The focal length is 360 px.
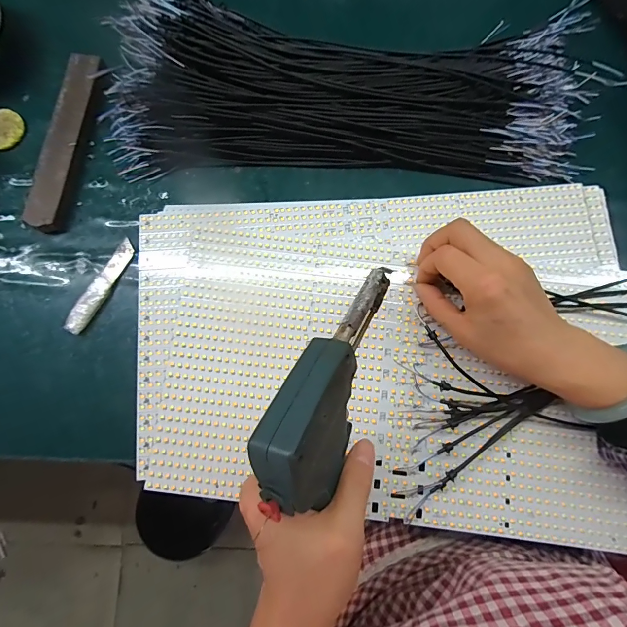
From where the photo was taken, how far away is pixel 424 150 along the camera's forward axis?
0.38 metres

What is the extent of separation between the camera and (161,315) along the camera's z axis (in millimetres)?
326

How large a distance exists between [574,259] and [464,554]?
0.934ft

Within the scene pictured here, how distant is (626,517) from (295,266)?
1.120 ft

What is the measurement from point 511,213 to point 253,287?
0.824 ft

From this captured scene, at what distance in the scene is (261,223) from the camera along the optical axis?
0.34 meters

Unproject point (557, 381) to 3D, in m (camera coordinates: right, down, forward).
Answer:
(0.172, 0.048, 0.257)

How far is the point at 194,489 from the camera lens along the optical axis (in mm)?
301

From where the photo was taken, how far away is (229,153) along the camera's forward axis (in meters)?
0.39

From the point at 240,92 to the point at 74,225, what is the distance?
8.69 inches

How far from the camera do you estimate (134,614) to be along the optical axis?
997 millimetres

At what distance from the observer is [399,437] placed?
30.7 centimetres

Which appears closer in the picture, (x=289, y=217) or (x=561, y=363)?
(x=561, y=363)

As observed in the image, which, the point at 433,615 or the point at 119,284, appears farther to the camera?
the point at 119,284

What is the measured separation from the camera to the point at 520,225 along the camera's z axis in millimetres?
341

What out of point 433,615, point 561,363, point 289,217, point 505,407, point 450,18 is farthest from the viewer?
point 450,18

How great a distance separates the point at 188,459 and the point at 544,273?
0.35 metres

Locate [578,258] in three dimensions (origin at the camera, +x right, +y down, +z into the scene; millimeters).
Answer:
(243, -51, 334)

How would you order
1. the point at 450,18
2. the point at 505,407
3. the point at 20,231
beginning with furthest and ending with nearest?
the point at 450,18 → the point at 20,231 → the point at 505,407

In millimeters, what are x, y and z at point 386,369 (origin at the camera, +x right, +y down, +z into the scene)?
(63, 49, 317)

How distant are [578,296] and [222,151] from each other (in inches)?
14.61

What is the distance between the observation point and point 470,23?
42.0cm

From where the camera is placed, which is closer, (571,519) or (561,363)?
(561,363)
